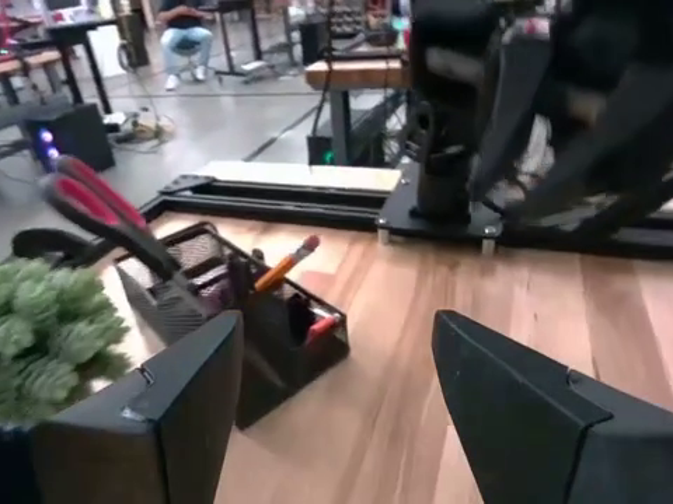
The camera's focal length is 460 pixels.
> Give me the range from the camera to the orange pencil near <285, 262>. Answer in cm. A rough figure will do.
27 centimetres
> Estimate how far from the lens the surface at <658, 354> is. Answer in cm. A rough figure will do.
34 centimetres
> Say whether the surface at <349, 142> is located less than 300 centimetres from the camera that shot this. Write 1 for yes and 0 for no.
1
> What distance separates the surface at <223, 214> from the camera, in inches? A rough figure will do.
23 inches
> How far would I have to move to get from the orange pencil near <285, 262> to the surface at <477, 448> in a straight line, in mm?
190 millimetres
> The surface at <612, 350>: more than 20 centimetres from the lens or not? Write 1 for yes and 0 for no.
1
